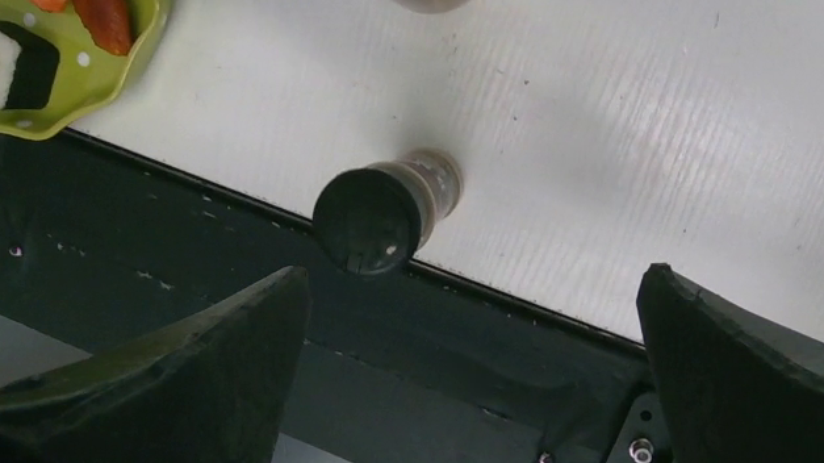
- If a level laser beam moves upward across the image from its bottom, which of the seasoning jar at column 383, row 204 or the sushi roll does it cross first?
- the seasoning jar
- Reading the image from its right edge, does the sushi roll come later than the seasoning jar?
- yes
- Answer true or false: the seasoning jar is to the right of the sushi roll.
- true
